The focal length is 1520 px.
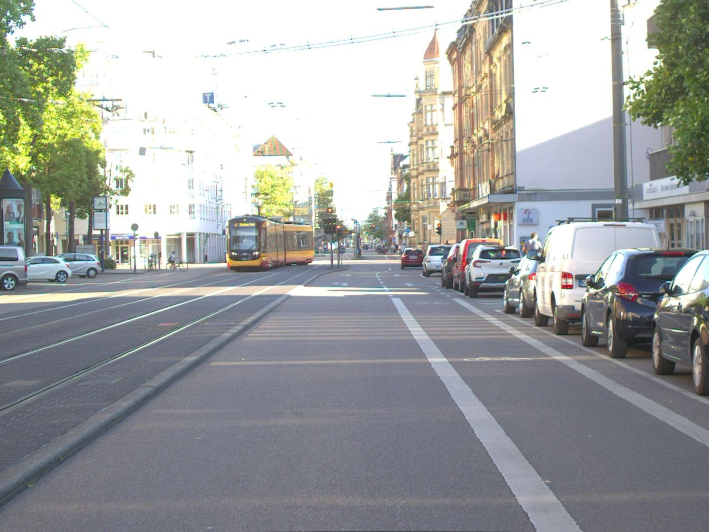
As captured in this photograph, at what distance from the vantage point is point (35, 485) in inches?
382

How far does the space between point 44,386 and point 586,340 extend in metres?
10.3

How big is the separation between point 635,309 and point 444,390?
4446mm

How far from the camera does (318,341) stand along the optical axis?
24361 mm

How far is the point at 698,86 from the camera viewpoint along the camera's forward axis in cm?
3317

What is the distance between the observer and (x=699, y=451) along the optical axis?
11.5 meters

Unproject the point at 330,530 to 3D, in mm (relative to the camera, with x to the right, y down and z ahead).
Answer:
(-132, 1472, 8542)

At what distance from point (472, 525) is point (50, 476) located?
3.06 metres

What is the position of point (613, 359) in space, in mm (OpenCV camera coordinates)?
(3426, 1234, 20058)

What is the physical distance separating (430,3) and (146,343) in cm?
2220

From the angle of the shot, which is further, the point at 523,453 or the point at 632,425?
the point at 632,425

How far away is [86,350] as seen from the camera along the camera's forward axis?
22.4 metres

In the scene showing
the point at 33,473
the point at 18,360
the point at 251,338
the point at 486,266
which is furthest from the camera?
the point at 486,266

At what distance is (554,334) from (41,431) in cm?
1445

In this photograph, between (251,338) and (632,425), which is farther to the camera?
(251,338)

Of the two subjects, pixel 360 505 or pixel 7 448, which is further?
pixel 7 448

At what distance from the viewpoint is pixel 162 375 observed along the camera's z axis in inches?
697

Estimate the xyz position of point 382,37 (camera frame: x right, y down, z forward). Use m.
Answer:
(0.80, -6.53, 43.73)

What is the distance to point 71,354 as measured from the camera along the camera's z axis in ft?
70.6

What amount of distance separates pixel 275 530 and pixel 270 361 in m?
11.8

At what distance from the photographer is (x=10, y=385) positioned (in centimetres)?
1719

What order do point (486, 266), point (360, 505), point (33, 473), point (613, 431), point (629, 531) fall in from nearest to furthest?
point (629, 531)
point (360, 505)
point (33, 473)
point (613, 431)
point (486, 266)

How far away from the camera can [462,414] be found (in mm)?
14071
